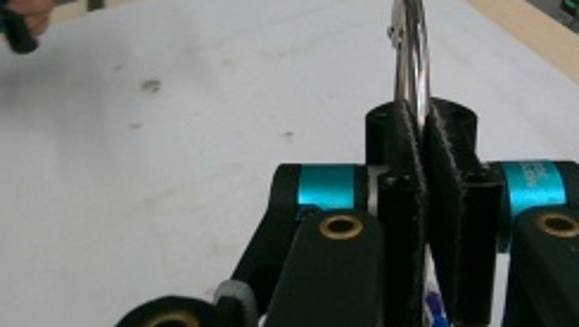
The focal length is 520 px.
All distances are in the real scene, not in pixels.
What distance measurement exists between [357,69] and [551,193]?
411mm

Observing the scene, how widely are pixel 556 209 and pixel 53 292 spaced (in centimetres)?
35.5

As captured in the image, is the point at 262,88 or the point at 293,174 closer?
the point at 293,174

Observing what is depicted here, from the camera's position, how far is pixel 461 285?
82 mm

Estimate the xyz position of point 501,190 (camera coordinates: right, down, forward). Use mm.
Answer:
(33, 4, 76)

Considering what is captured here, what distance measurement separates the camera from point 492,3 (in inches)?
22.04

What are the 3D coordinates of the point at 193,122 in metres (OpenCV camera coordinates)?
(-0.081, -0.037, 0.460)

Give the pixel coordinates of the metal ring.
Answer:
[409,48]

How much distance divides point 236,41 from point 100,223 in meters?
0.237

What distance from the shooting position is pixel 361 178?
92 millimetres

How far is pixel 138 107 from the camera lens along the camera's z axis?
48.5cm

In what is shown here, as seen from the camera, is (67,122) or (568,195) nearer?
(568,195)

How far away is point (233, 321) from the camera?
0.204 ft

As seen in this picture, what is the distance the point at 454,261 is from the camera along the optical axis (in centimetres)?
8.1

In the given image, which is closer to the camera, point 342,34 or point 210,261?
point 210,261

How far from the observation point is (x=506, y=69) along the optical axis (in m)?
0.448

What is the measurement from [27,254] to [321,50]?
0.298m

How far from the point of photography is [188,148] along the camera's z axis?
439 mm
